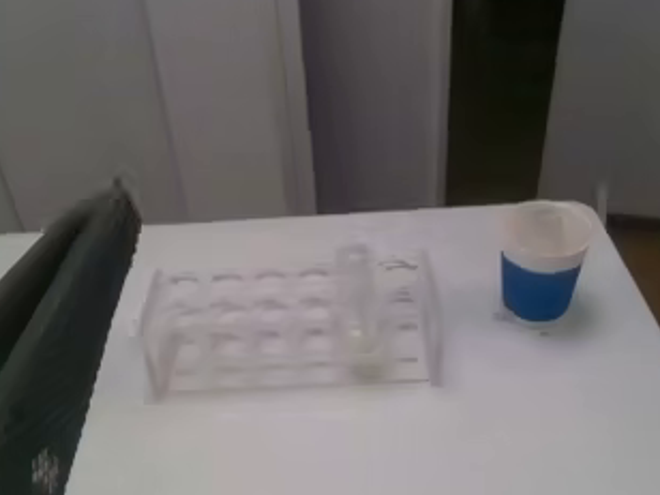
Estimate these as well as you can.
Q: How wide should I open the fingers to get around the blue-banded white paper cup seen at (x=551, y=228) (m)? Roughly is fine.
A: 0.06m
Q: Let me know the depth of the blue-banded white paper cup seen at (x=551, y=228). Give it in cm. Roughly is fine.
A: 58cm
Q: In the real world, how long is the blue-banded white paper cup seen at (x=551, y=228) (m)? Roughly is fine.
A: 0.10m
